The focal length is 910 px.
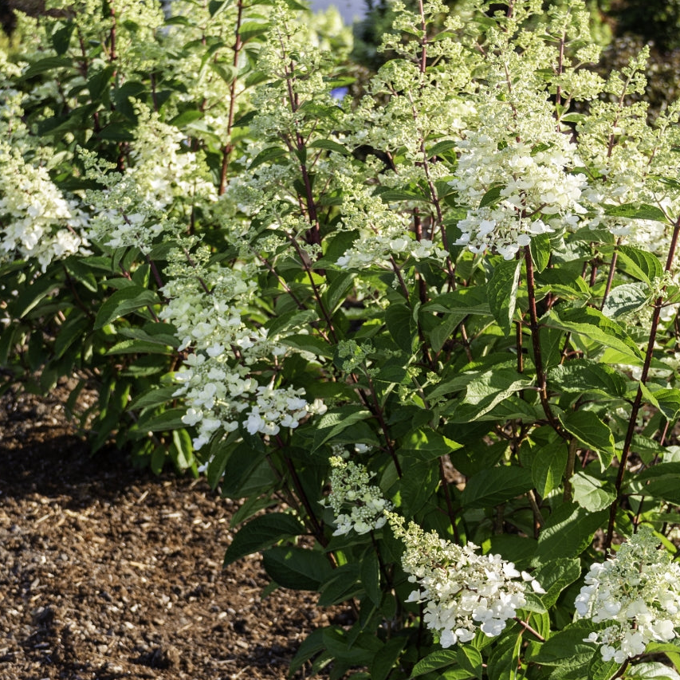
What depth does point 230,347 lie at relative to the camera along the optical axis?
6.22 ft

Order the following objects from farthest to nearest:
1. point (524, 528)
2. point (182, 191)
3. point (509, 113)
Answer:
point (182, 191) → point (524, 528) → point (509, 113)

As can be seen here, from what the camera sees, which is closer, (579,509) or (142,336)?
(579,509)

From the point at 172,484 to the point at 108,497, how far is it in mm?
243

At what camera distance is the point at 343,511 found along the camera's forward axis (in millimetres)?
1883

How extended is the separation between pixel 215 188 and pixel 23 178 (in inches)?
24.6

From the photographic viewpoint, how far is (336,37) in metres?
6.49

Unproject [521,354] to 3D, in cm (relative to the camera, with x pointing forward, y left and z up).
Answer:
(178, -35, -3)

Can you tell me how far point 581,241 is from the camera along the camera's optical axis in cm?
181

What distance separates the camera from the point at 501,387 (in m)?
1.57

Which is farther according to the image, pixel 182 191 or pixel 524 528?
pixel 182 191

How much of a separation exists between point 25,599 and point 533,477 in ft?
5.99

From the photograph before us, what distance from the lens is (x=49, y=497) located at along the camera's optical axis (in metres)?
3.34

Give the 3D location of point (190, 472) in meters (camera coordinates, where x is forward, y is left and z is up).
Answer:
(3.58, 0.59, -0.52)

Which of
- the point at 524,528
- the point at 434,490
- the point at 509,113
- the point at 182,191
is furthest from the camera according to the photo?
the point at 182,191

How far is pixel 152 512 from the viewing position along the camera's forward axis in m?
3.32

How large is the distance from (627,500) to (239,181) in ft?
3.82

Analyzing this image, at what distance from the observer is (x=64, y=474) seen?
11.5 feet

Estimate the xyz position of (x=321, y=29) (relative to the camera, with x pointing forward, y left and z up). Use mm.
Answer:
(6397, 129, 2190)

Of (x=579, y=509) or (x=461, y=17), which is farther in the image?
(x=461, y=17)

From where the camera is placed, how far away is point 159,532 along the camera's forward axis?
321cm

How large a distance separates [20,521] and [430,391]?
6.40 ft

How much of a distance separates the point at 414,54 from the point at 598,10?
49.3 feet
